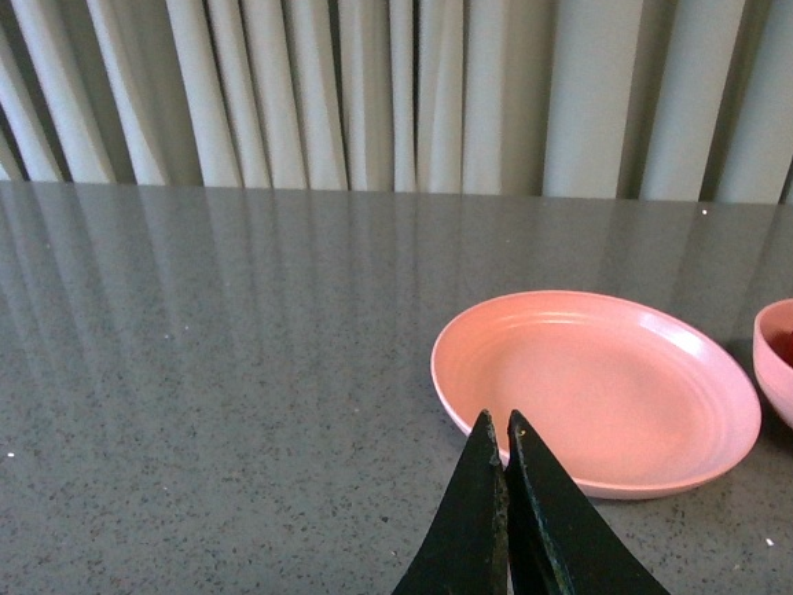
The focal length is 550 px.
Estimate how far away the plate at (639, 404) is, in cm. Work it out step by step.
True size ≈ 18.9 cm
Opposite edges: (441, 331), (747, 451)
Apparent size = √((747 − 441)² + (451 − 331)²) = 329 px
Distance from the camera = focal length × true size / apparent size = 550 × 18.9 / 329 = 31.6 cm
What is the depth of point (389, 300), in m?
0.47
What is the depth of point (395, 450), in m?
0.31
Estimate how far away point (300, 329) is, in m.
0.42
